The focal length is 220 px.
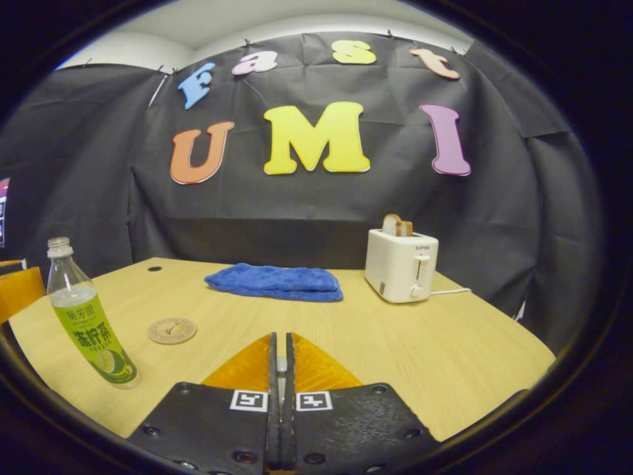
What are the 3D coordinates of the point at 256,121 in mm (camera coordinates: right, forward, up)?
(-211, 663, 510)

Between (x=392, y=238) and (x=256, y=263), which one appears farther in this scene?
(x=256, y=263)

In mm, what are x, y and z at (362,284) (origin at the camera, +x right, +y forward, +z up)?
(134, 570, -149)

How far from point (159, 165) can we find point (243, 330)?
0.916 metres

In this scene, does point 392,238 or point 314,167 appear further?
point 314,167

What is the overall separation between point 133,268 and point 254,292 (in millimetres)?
535

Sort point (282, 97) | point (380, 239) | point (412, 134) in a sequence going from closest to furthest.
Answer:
point (380, 239)
point (412, 134)
point (282, 97)

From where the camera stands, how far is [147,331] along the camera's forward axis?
24.3cm

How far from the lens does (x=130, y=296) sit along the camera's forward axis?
348 millimetres

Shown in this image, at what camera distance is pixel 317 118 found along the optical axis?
2.050ft

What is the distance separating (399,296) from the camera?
429 millimetres

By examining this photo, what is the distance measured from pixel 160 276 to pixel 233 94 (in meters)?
0.897

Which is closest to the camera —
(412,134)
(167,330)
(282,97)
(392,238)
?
(167,330)

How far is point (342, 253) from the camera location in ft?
2.237

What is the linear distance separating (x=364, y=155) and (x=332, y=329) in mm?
571

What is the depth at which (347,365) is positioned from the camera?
0.242 metres

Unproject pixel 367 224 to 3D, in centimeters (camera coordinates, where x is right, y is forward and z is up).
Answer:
(16.2, 64.5, 4.6)

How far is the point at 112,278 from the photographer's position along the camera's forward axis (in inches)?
16.90

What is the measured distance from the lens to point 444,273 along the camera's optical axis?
2.134ft

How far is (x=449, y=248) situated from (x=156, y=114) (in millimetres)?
1560

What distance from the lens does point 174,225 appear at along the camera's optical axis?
2.368ft

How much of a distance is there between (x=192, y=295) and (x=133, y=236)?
709 millimetres

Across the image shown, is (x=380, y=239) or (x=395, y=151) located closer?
(x=380, y=239)
